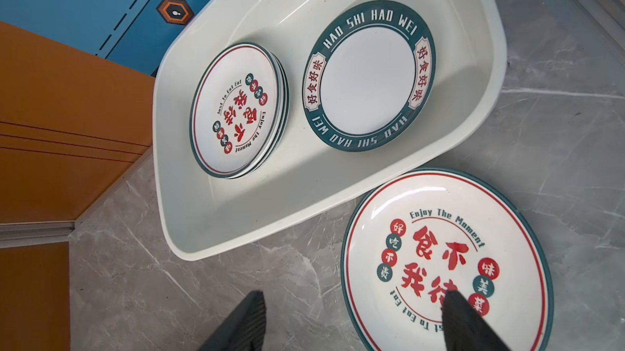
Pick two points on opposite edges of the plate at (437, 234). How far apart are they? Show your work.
Real size ≈ 19.9 cm
Edge pixels: (349, 312), (539, 245)
Size in the image = √((539 − 349)² + (312 − 245)²) = 201 px
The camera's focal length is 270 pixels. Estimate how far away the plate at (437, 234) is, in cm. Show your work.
Depth = focal length × real size / size in the image = 270 × 19.9 / 201 = 26.7 cm
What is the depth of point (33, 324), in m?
0.624
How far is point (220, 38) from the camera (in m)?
0.440
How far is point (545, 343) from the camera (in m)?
0.215
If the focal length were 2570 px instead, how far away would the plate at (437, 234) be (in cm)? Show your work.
Depth = focal length × real size / size in the image = 2570 × 19.9 / 201 = 254.4 cm
